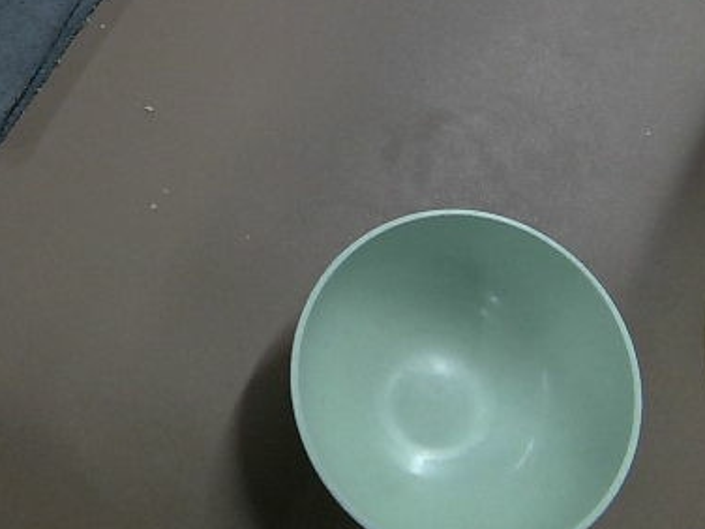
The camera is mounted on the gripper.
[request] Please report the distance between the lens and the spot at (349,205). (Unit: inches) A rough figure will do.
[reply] 16 inches
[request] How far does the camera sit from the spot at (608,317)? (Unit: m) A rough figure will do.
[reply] 0.35 metres
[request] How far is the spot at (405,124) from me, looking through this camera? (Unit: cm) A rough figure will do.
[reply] 42 centimetres
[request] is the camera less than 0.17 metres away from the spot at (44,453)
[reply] no
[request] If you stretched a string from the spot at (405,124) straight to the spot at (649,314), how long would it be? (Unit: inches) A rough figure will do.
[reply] 6 inches
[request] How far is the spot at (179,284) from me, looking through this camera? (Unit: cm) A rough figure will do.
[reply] 38 centimetres
